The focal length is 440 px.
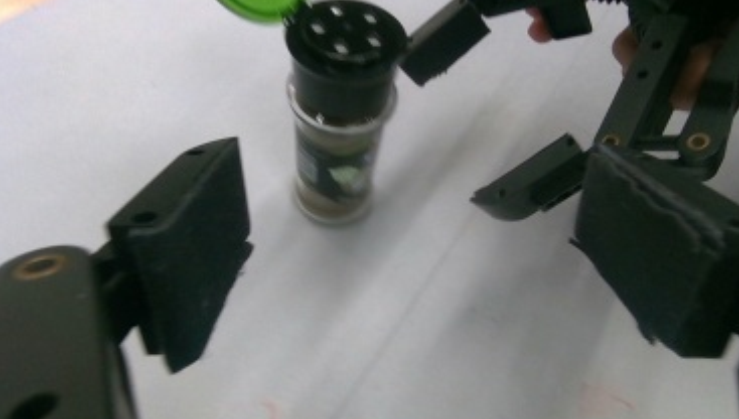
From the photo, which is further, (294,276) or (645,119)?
(294,276)

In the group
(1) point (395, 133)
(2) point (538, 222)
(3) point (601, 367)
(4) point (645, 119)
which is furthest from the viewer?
(1) point (395, 133)

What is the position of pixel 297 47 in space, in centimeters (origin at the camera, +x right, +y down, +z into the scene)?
(-2.3, -5.2, 14.2)

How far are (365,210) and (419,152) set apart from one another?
5.4 centimetres

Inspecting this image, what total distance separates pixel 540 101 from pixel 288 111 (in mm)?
168

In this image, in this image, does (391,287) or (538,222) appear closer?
(391,287)

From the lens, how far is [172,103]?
0.255 metres

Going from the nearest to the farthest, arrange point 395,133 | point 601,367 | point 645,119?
point 645,119 → point 601,367 → point 395,133

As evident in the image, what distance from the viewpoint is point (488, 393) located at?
0.193m

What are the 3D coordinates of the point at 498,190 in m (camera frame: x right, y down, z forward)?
(0.045, -0.007, 0.151)

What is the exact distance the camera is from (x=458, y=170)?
254mm

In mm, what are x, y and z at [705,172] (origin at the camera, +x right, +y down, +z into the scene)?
(100, -11, 125)

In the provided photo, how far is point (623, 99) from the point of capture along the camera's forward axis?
138 mm

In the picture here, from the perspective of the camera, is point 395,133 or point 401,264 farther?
point 395,133

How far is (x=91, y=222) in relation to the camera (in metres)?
0.214

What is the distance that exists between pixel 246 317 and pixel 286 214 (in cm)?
5.5

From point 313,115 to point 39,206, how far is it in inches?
6.00

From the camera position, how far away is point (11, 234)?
0.207 metres

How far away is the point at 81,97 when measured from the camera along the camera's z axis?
0.249m

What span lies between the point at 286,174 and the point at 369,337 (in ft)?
0.320

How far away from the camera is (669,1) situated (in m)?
0.138

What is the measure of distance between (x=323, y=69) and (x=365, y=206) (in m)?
0.098

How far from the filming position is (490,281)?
22.1cm
